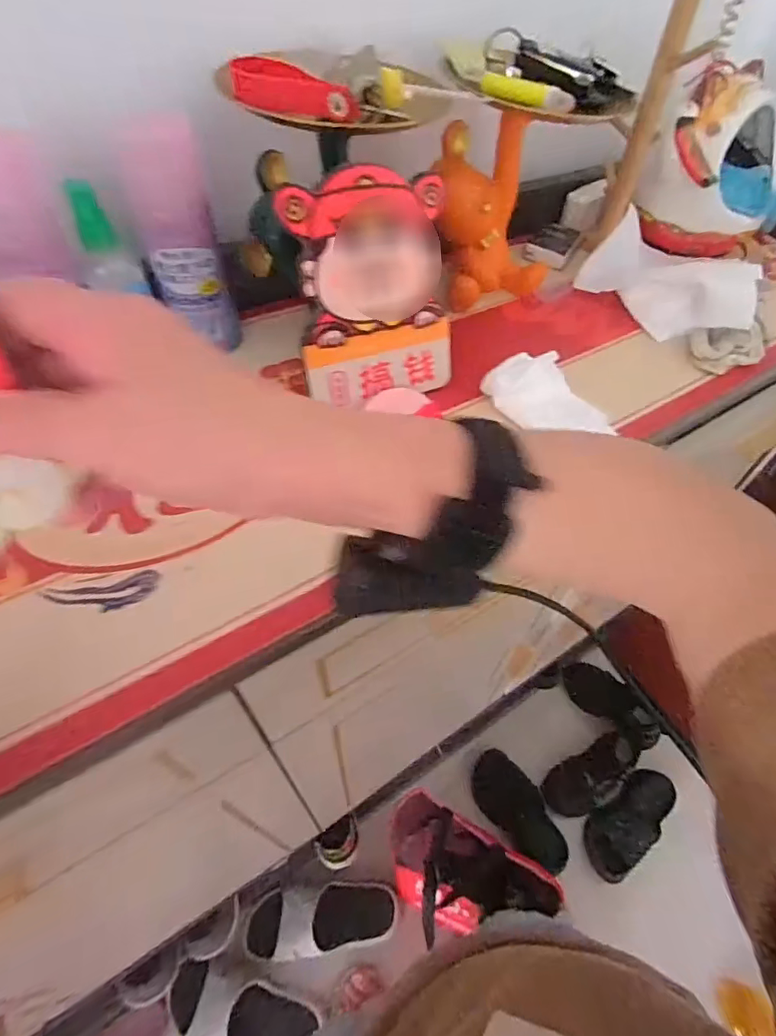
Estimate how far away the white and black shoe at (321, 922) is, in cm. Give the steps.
Edge pixels: (244, 932), (398, 907)
True size parallel to the image plane ≈ 28.9 cm
Size in the image = √((398 − 244)² + (932 − 907)²) = 156 px
Focal length ≈ 520 px
Depth = focal length × true size / size in the image = 520 × 28.9 / 156 = 96.3 cm
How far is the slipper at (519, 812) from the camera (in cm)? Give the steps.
Edge pixels: (474, 761), (567, 863)
True size parallel to the image plane ≈ 29.4 cm
Size in the image = √((567 − 474)² + (863 − 761)²) = 138 px
Depth = focal length × true size / size in the image = 520 × 29.4 / 138 = 110.8 cm
